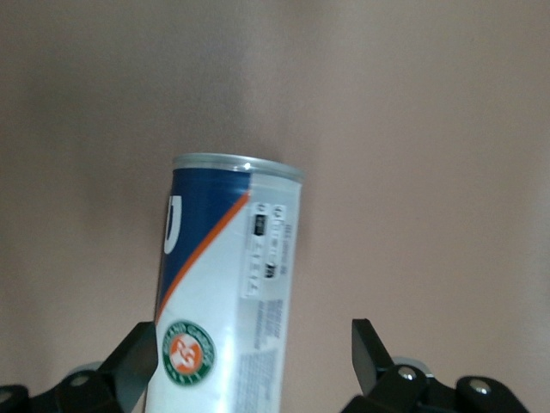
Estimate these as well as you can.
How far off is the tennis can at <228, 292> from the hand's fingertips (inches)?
1.0 inches in a straight line.
